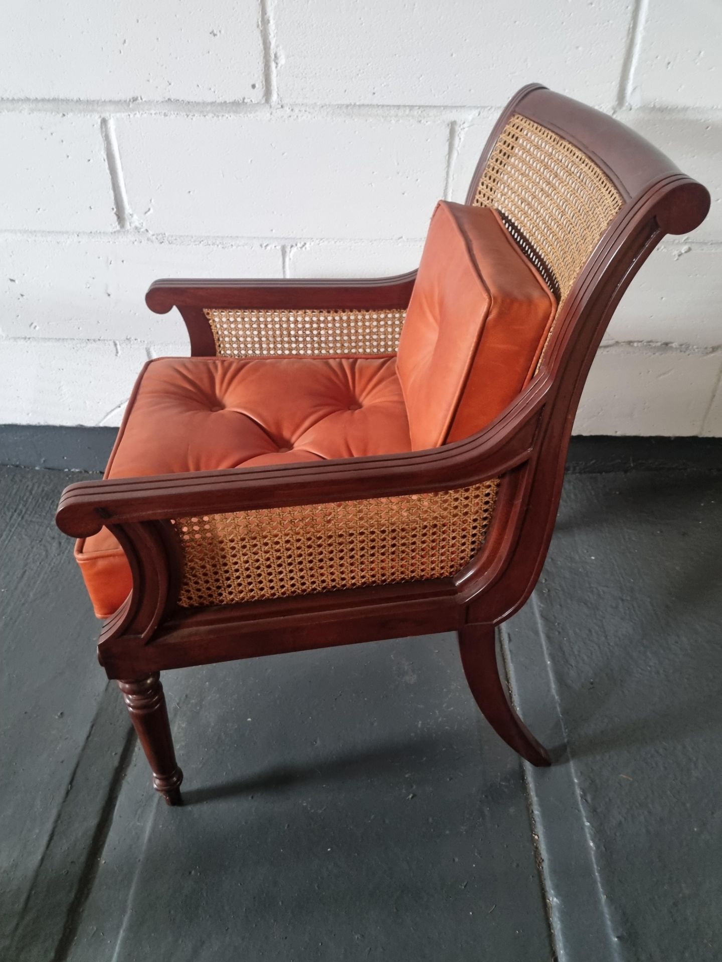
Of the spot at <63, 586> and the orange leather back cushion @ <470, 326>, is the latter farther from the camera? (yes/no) no
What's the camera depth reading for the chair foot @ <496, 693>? 1.34 m
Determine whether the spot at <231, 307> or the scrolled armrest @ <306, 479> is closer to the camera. the scrolled armrest @ <306, 479>
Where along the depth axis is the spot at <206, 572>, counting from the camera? 1.17 m
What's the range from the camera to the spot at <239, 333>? 1.57 m
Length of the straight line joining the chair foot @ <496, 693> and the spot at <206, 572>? 0.46 m
